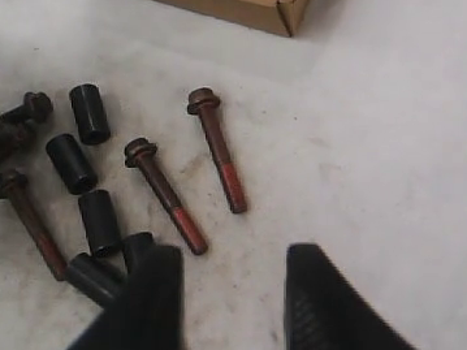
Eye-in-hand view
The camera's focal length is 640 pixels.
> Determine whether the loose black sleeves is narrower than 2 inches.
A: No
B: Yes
B
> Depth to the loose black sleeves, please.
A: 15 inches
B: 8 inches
A
